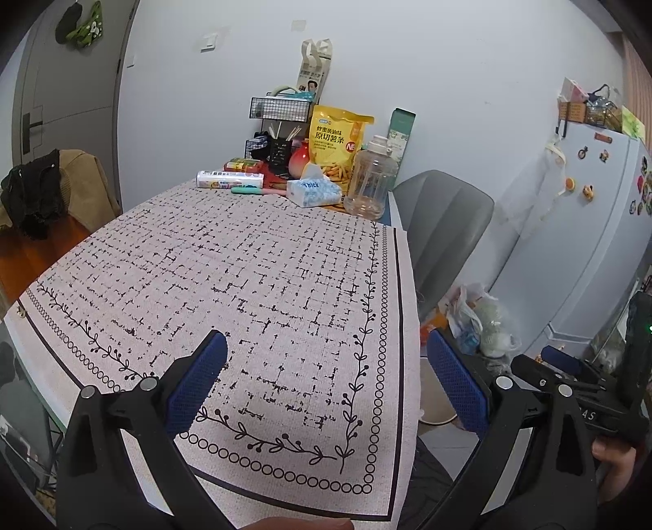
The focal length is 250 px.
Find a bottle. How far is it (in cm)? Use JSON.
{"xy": [374, 172], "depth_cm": 62.4}
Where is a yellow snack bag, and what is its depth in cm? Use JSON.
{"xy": [336, 129], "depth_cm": 74.3}
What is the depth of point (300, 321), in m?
0.336
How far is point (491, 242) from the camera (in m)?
1.092
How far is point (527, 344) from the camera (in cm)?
78.6
